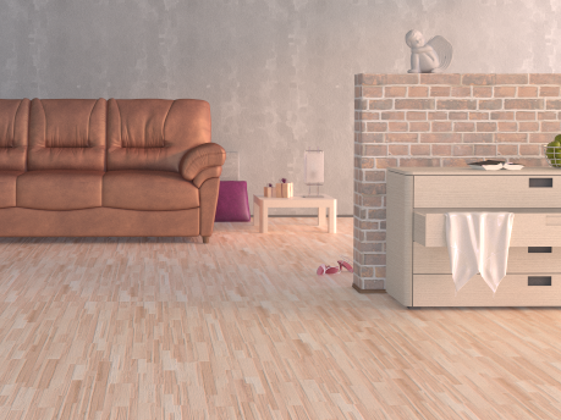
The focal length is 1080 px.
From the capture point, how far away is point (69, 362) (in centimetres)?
378

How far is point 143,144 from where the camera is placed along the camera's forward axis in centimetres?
772

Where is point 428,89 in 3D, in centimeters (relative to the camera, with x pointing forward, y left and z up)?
(525, -70, 58)

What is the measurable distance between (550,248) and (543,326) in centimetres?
50

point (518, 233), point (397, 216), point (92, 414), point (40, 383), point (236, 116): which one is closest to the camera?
point (92, 414)

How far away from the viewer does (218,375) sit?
11.9ft

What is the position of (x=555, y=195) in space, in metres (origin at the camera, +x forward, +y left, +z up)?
(4.89, -1.20, 0.07)

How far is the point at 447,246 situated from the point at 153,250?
2.59 metres

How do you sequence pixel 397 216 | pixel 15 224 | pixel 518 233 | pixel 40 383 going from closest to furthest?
pixel 40 383, pixel 518 233, pixel 397 216, pixel 15 224

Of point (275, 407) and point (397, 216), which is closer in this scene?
point (275, 407)

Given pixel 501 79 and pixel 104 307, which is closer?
pixel 104 307

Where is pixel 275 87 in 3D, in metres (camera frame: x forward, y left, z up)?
(8.81, 0.04, 1.00)

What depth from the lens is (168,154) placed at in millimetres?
7648

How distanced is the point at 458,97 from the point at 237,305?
4.82 ft

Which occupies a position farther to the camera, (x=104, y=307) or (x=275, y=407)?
(x=104, y=307)

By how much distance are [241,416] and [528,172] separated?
7.27ft

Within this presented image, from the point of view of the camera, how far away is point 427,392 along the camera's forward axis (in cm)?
349

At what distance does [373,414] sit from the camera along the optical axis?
10.6 ft

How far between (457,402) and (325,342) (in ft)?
2.91

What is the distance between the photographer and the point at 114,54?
8634mm

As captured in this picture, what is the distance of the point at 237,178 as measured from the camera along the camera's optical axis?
28.4 ft

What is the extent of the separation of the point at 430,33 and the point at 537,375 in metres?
5.56

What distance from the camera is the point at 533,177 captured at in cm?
487
